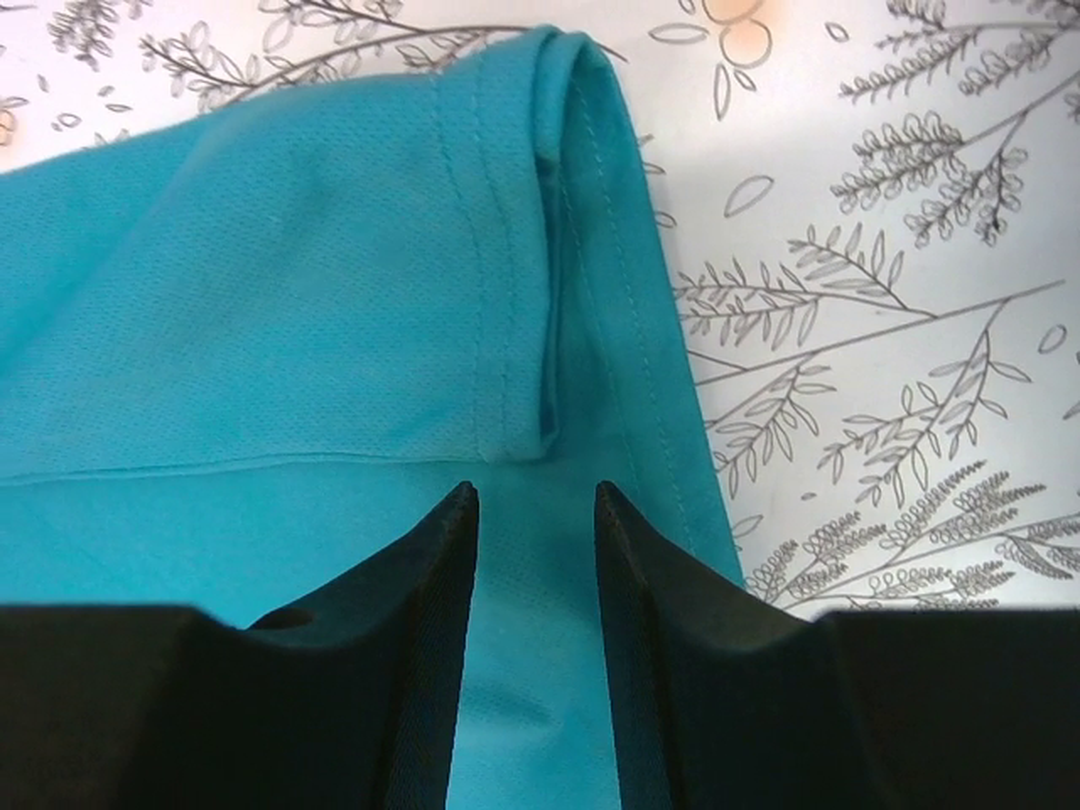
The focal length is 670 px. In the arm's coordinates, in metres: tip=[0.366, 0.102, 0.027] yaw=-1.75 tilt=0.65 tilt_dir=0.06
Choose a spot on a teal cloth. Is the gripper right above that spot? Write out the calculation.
Teal cloth: at (297, 311)
Spot straight below the gripper: (543, 481)
Offset right in the picture ≈ -0.054 m
Offset up in the picture ≈ 0.041 m
Picture right, in the arm's axes = (cos(yaw), sin(yaw)) = (cos(-1.75), sin(-1.75)) = (-0.178, -0.984)
Picture up, in the arm's axes = (-sin(yaw), cos(yaw)) = (0.984, -0.178)
Move = offset right × picture right + offset up × picture up = -0.054 × (-0.178, -0.984) + 0.041 × (0.984, -0.178) = (0.050, 0.046) m
Target = tip + move = (0.366, 0.102) + (0.050, 0.046) = (0.416, 0.148) m
Distance to move = √(0.050² + 0.046²) = 0.068 m
Lined up (within 0.02 m)? 0.068 ≥ 0.02, so no
